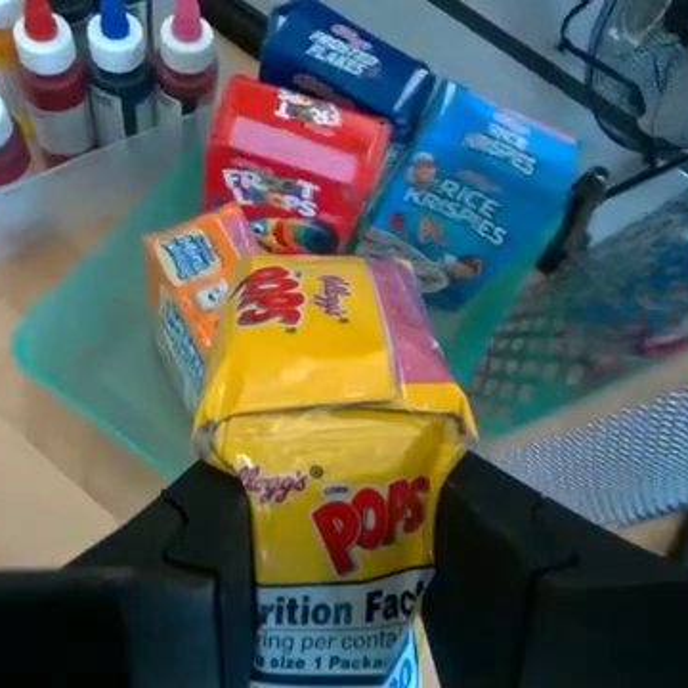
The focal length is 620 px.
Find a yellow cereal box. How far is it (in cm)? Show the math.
Position in the image: (333, 417)
Opposite edges: (226, 470), (450, 470)
Apparent size = 450 - 226 = 224 px
Actual size ≈ 3.0 cm
Distance = focal length * actual size / apparent size = 620 * 3.0 / 224 = 8.3 cm
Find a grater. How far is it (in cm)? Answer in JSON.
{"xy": [683, 383], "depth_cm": 21.3}
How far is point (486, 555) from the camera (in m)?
0.07
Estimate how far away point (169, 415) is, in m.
0.34
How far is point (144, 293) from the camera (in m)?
0.36
